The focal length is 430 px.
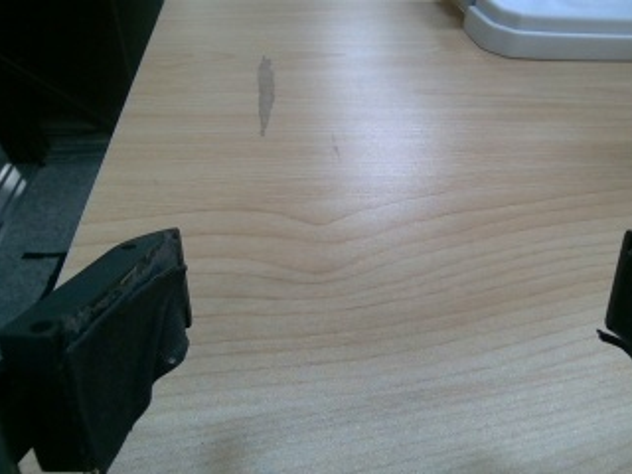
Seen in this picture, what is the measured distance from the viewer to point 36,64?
0.99m

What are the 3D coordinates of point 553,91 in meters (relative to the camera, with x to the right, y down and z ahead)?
(0.163, -0.100, 0.279)

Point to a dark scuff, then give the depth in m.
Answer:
(265,89), 0.268 m

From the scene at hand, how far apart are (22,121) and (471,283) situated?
4.008ft

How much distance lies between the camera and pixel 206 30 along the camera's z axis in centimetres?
32.7

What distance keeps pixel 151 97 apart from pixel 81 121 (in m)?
1.04

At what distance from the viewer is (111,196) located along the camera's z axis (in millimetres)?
197

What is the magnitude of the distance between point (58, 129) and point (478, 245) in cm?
126.8

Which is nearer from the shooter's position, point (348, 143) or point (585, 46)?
point (348, 143)

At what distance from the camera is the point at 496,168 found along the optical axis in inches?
8.60

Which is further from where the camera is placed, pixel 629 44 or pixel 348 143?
pixel 629 44

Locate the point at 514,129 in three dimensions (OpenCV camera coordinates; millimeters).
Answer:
(119, -64, 246)

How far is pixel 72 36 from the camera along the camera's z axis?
0.97m

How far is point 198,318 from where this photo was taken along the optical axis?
0.15 metres

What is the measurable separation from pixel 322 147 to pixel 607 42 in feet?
0.82

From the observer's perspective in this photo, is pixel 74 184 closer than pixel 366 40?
No

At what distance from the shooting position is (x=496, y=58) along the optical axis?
31.1 centimetres

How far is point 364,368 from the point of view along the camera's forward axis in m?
0.14
